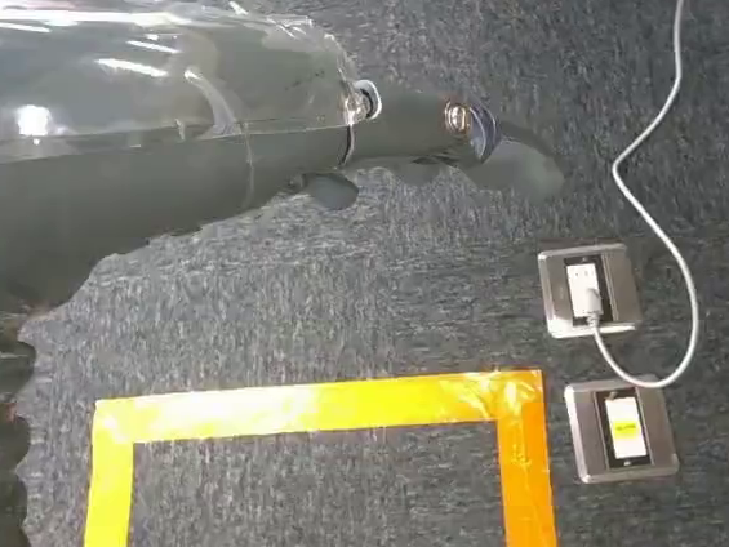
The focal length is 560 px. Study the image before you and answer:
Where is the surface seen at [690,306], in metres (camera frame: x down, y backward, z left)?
(0.041, -0.651, -0.407)

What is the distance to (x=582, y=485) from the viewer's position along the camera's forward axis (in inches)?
24.60

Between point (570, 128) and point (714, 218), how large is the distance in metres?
0.222

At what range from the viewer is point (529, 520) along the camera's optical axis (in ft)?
2.066

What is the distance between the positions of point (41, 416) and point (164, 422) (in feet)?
0.607

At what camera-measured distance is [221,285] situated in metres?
0.801

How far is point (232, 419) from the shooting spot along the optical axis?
74.5 centimetres

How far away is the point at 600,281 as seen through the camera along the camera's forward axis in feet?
2.232

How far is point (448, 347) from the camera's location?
0.706 m

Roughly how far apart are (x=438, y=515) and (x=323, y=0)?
782 millimetres

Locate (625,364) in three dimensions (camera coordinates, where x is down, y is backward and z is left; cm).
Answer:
(11.2, -65.0, -32.0)

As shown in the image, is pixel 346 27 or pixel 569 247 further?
pixel 346 27

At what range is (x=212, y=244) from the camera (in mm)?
823

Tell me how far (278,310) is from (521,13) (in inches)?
22.28

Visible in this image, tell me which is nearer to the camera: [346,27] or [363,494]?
[363,494]

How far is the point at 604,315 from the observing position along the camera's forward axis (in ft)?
2.193

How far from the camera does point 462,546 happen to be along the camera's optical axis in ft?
2.100

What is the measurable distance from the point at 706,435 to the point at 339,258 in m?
0.509

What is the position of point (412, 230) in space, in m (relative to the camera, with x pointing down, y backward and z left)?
(-0.059, -0.760, -0.067)

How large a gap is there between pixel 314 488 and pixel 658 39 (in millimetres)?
774
